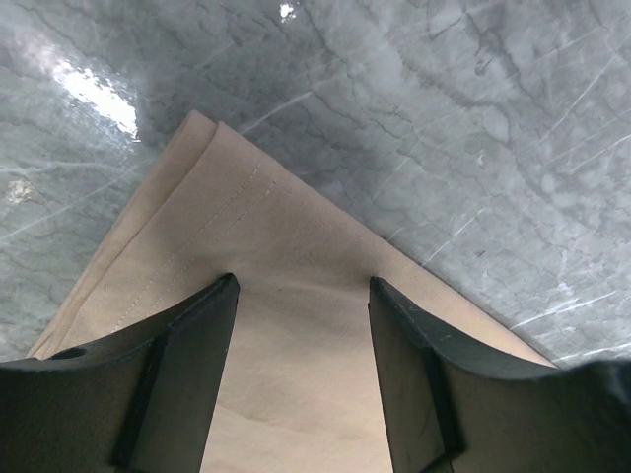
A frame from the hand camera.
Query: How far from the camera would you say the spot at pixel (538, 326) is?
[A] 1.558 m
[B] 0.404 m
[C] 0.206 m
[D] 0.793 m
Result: C
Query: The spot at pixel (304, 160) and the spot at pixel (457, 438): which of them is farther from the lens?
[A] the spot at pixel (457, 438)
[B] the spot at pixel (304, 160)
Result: B
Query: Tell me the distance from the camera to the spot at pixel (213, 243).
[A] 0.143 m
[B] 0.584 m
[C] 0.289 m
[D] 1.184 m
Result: A
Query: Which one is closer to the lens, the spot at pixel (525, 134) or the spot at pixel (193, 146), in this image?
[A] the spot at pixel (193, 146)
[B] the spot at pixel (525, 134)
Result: A
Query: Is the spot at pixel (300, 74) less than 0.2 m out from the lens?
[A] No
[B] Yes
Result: B
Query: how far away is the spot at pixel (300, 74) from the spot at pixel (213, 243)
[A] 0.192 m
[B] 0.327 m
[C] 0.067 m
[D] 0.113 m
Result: C
